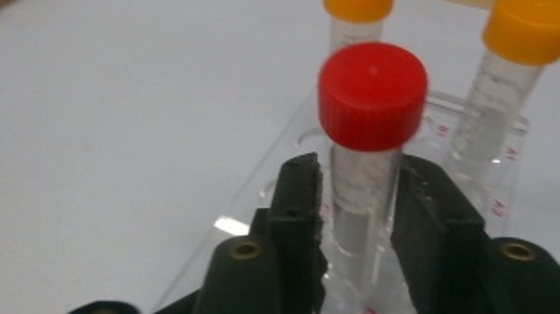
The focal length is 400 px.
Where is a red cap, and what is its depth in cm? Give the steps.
Pixel: (374, 73)
Opposite edges: (373, 42), (373, 150)
Span in the image = 150 - 42 = 108 px
Real span ≈ 1.8 cm
Depth = focal length · real span / span in the image = 400 · 1.8 / 108 = 6.7 cm
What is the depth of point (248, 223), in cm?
19.9
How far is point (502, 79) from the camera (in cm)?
10.8
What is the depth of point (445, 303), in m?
0.077
